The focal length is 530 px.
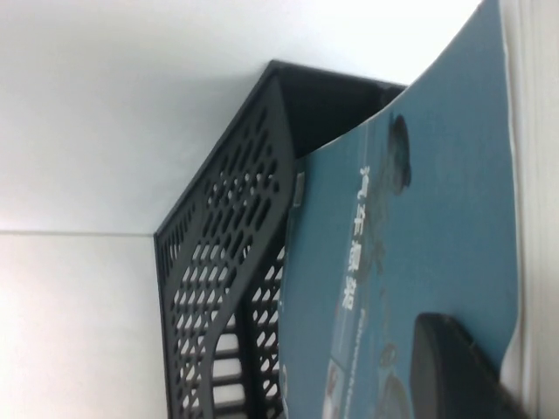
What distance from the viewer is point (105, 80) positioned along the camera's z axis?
31.7 centimetres

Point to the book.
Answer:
(437,218)

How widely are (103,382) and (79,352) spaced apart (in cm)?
3.6

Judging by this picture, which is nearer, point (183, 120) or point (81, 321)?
point (183, 120)

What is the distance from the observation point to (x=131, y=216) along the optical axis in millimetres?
529

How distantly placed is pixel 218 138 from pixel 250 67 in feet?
0.298

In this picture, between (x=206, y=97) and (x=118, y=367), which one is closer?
(x=206, y=97)

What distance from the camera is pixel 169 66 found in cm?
30.7

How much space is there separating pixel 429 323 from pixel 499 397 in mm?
27

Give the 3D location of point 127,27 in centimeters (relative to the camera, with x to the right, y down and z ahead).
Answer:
(-7.6, -9.7, 27.2)

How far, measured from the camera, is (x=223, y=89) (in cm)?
33.6

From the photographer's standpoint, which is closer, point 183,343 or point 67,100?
point 67,100

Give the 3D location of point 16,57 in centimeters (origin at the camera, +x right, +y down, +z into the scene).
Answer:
(-13.9, -8.5, 28.4)

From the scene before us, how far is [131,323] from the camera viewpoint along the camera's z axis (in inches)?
20.65

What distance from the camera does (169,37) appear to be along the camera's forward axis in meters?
0.283

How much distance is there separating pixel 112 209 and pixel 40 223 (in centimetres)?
7.2

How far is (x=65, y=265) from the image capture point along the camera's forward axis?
20.57 inches

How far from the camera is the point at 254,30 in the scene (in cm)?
28.5
